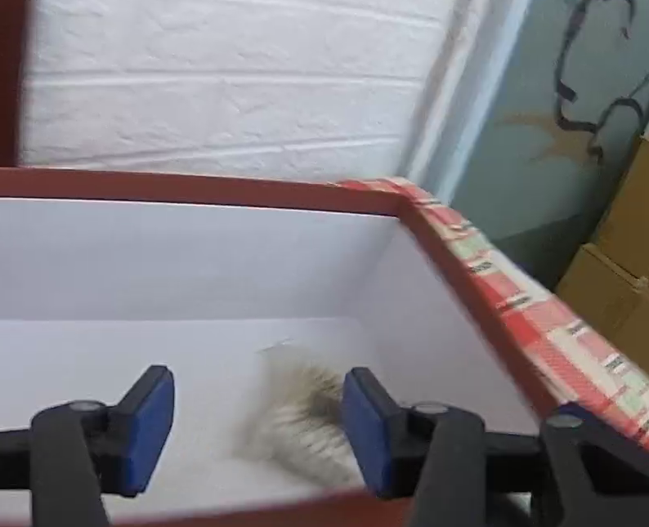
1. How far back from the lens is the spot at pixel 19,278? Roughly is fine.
30 cm
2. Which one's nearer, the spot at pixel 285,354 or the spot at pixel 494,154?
The spot at pixel 285,354
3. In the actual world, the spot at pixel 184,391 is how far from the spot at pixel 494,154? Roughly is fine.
67 cm
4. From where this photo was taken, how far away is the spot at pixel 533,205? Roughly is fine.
108 cm
